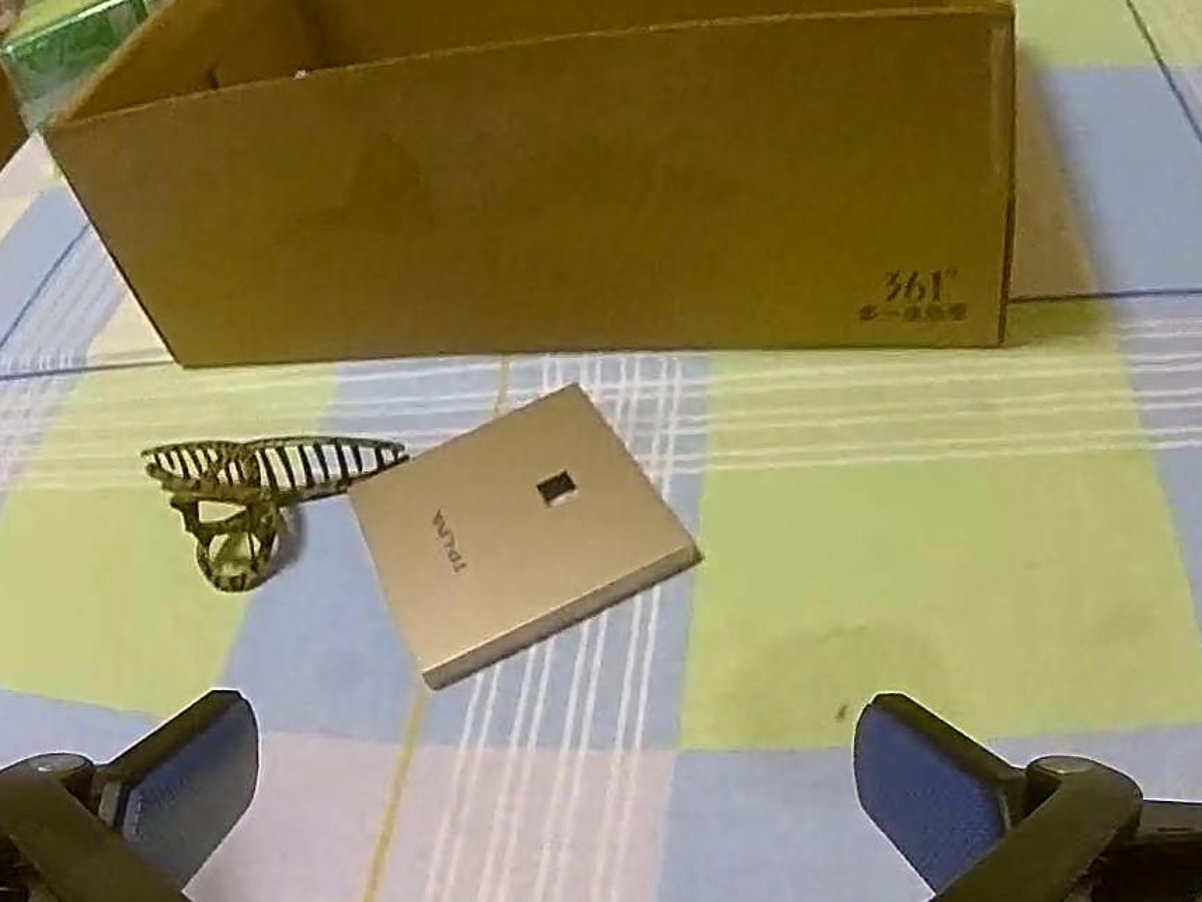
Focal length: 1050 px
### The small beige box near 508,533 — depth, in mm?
323

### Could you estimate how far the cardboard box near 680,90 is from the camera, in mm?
287

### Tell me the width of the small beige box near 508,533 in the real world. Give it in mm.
88

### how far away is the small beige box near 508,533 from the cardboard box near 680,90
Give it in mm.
142

